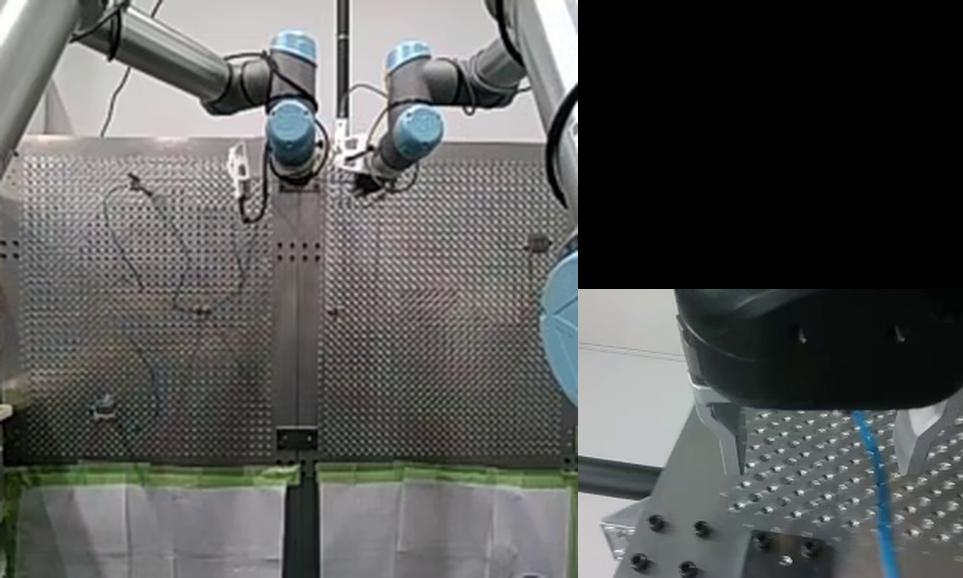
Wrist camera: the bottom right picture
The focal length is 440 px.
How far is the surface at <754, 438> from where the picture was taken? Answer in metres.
0.364 metres
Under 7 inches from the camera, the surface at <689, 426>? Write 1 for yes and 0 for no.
0
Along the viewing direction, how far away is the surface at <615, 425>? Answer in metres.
1.364 metres
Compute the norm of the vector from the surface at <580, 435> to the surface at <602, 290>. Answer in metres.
0.498 metres
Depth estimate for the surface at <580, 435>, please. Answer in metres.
1.329 metres
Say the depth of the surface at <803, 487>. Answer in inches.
12.9 inches
